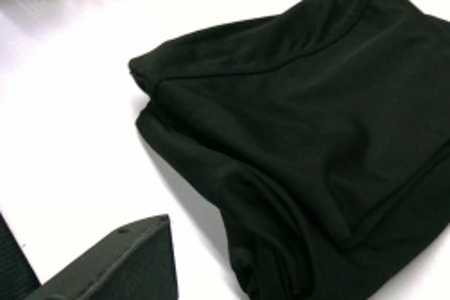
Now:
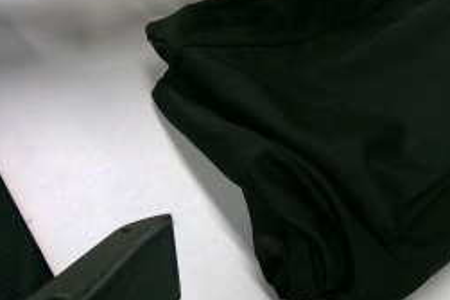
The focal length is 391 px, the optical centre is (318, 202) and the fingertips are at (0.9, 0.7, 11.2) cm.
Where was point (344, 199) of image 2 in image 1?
[306, 211]
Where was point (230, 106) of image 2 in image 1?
[206, 132]
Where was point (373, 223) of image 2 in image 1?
[331, 233]
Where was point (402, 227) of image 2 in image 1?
[361, 234]
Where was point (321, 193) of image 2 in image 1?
[286, 207]
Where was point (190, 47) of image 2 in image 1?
[168, 80]
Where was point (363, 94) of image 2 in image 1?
[327, 115]
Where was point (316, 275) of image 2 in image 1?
[282, 282]
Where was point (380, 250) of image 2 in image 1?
[339, 257]
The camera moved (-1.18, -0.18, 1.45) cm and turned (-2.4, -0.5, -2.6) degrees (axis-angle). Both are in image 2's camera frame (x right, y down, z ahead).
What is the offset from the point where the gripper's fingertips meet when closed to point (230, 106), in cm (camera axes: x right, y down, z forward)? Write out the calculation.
Same point in image 1: (206, 132)
Lens distortion: small
Corrected for the turn = (206, 132) rotated by (2.4, 0.5, 2.6) degrees = (212, 110)
Shift in x = 212 - 230 = -18 px
Pixels from centre = 212 - 318 = -106 px
Depth = (focal length · move right - pixels from centre · move ahead) / shift = (391 · (-1.18) - (-106) · 1.45) / (-18) = (-461.38 - (-153.7)) / (-18) = -307.68 / (-18) = 17.1 cm
Right of the camera = (x - centre x) · depth / focal length = (230 - 318) · 17.1 / 391 = -3.8 cm
Down from the camera = (y - centre y) · depth / focal length = (106 - 202) · 17.1 / 391 = -4.2 cm
Offset = (right, down, depth) - fingertips = (-3.8, -4.2, 17.1) - (0.9, 0.7, 11.2) = (-4.7, -4.9, 5.9) cm
Between the fingers? no
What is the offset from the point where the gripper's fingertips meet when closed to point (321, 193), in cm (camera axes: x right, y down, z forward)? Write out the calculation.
Same point in image 1: (286, 207)
Lens distortion: small
Corrected for the turn = (286, 207) rotated by (2.4, 0.5, 2.6) degrees = (290, 189)
Shift in x = 290 - 321 = -31 px
Pixels from centre = 290 - 318 = -28 px
Depth = (focal length · move right - pixels from centre · move ahead) / shift = (391 · (-1.18) - (-28) · 1.45) / (-31) = (-461.38 - (-40.6)) / (-31) = -420.78 / (-31) = 13.6 cm
Right of the camera = (x - centre x) · depth / focal length = (321 - 318) · 13.6 / 391 = 0.1 cm
Down from the camera = (y - centre y) · depth / focal length = (193 - 202) · 13.6 / 391 = -0.3 cm
Offset = (right, down, depth) - fingertips = (0.1, -0.3, 13.6) - (0.9, 0.7, 11.2) = (-0.8, -1.0, 2.4) cm
Between the fingers? no
